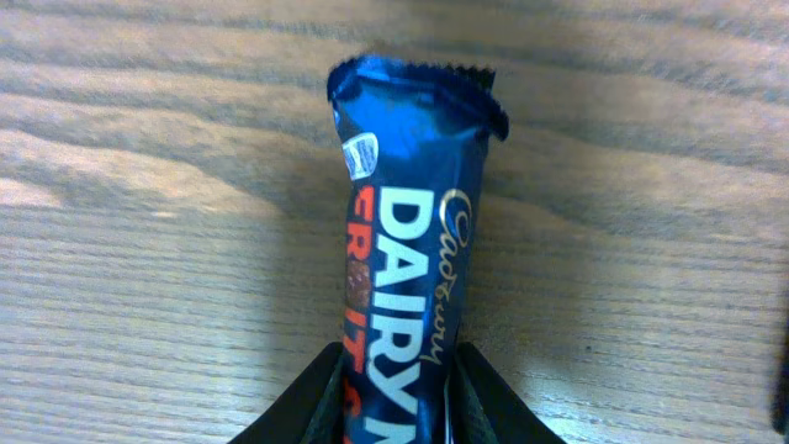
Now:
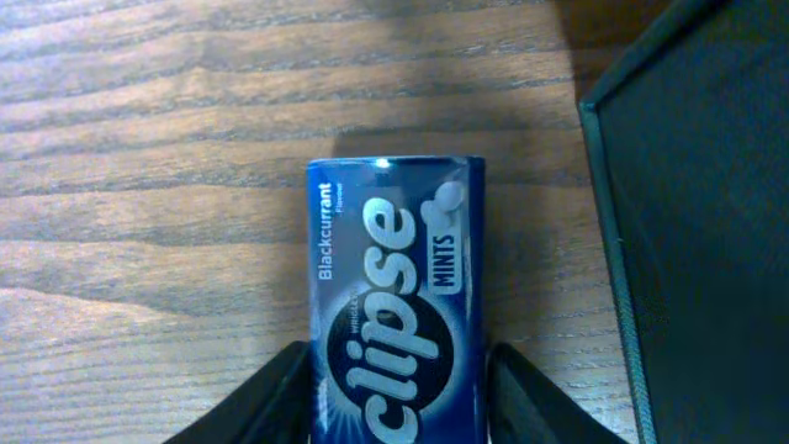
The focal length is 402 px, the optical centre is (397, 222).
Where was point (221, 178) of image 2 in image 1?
[680, 75]
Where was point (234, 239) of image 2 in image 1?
[681, 153]
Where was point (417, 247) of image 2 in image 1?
moved
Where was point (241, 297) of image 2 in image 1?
[673, 223]
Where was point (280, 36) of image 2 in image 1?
out of view
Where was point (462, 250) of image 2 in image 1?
moved
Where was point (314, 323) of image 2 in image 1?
moved
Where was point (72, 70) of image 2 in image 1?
out of view
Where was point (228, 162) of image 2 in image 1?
[694, 56]
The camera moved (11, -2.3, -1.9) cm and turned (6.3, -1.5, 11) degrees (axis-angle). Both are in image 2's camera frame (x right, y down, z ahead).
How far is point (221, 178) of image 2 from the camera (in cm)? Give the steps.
Match in image 1: (680, 75)
Lens distortion: small
Corrected for the turn = (680, 75) rotated by (-6.3, 1.5, -11) degrees = (656, 71)
Parallax in x = 656 - 221 = 435 px
Pixels from centre = 656 - 397 = 259 px
Depth = (focal length * move right - pixels from centre * move ahead) / parallax = (402 * 11 - 259 * (-1.9)) / 435 = (4422 - (-492.1)) / 435 = 4914.1 / 435 = 11.3 cm
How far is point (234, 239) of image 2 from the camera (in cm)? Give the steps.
Match in image 1: (681, 153)
Lens distortion: small
Corrected for the turn = (681, 153) rotated by (-6.3, 1.5, -11) degrees = (677, 143)
Parallax in x = 677 - 234 = 443 px
Pixels from centre = 677 - 397 = 280 px
Depth = (focal length * move right - pixels from centre * move ahead) / parallax = (402 * 11 - 280 * (-1.9)) / 443 = (4422 - (-532)) / 443 = 4954 / 443 = 11.2 cm
